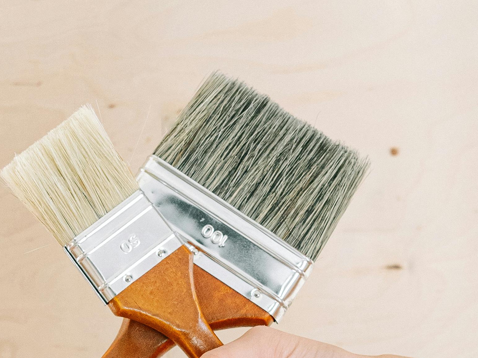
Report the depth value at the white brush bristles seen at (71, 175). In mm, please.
approximately 575 millimeters
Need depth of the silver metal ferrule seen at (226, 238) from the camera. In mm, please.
approximately 581 millimeters
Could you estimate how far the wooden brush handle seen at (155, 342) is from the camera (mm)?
approximately 581 millimeters
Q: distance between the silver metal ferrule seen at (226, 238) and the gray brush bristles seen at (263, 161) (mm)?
approximately 48 millimeters
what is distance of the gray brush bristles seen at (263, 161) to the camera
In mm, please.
approximately 591 millimeters
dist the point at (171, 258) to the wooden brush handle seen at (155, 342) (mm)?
approximately 46 millimeters
